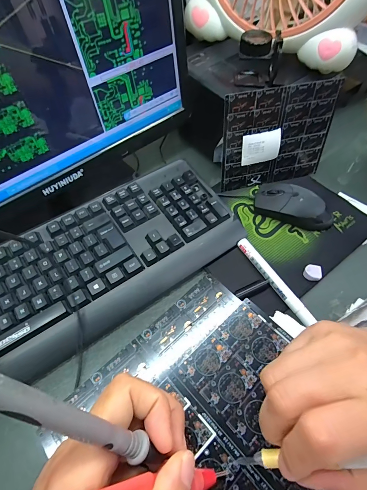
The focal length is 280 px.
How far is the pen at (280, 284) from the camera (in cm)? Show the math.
Edge pixels: (240, 240), (312, 324)
Actual size across the line of sight: about 14.1 cm
Size in pixels = sqrt((312 - 240)^2 + (324 - 240)^2) = 111 px
Depth = focal length * actual size / size in pixels = 280 * 14.1 / 111 = 35.6 cm
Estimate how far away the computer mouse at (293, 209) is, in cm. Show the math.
Edge pixels: (255, 195), (333, 220)
Actual size across the line of sight: about 12.2 cm
Size in pixels = sqrt((333 - 255)^2 + (220 - 195)^2) = 82 px
Depth = focal length * actual size / size in pixels = 280 * 12.2 / 82 = 41.7 cm
